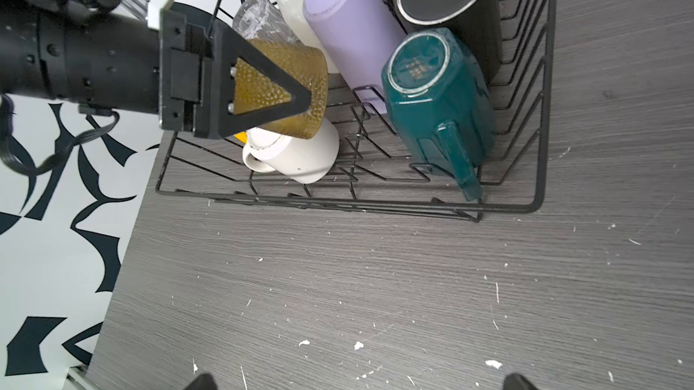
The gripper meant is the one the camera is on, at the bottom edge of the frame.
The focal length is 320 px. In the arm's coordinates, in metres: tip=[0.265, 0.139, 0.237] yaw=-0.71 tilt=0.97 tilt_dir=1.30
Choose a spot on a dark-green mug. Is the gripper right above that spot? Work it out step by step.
Dark-green mug: at (432, 79)
Spot straight below the gripper: (502, 359)
Error right in the image ≈ 0.004 m
Error up in the image ≈ 0.170 m
Image right, in the arm's axes = (cos(yaw), sin(yaw)) = (cos(-0.71), sin(-0.71)) = (0.758, -0.652)
Image up, in the arm's axes = (-sin(yaw), cos(yaw)) = (0.652, 0.758)
Move = error right × image right + error up × image up = 0.004 × (0.758, -0.652) + 0.170 × (0.652, 0.758) = (0.114, 0.126) m
New position = tip + move = (0.265, 0.139) + (0.114, 0.126) = (0.379, 0.265) m
Distance to move = √(0.114² + 0.126²) = 0.170 m
Lined up (within 0.02 m)? 0.170 ≥ 0.02, so no
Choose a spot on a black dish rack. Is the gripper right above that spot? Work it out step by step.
Black dish rack: at (373, 180)
Spot straight below the gripper: (502, 359)
Error right in the image ≈ -0.121 m
Error up in the image ≈ 0.186 m
Image right, in the arm's axes = (cos(yaw), sin(yaw)) = (cos(-0.71), sin(-0.71)) = (0.758, -0.652)
Image up, in the arm's axes = (-sin(yaw), cos(yaw)) = (0.652, 0.758)
Move = error right × image right + error up × image up = -0.121 × (0.758, -0.652) + 0.186 × (0.652, 0.758) = (0.030, 0.220) m
New position = tip + move = (0.265, 0.139) + (0.030, 0.220) = (0.295, 0.359) m
Distance to move = √(0.030² + 0.220²) = 0.222 m
Lined up (within 0.02 m)? 0.222 ≥ 0.02, so no
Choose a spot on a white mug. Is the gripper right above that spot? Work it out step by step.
White mug: at (304, 159)
Spot straight below the gripper: (502, 359)
Error right in the image ≈ -0.168 m
Error up in the image ≈ 0.191 m
Image right, in the arm's axes = (cos(yaw), sin(yaw)) = (cos(-0.71), sin(-0.71)) = (0.758, -0.652)
Image up, in the arm's axes = (-sin(yaw), cos(yaw)) = (0.652, 0.758)
Move = error right × image right + error up × image up = -0.168 × (0.758, -0.652) + 0.191 × (0.652, 0.758) = (-0.003, 0.254) m
New position = tip + move = (0.265, 0.139) + (-0.003, 0.254) = (0.262, 0.393) m
Distance to move = √((-0.003)² + 0.254²) = 0.254 m
Lined up (within 0.02 m)? 0.254 ≥ 0.02, so no
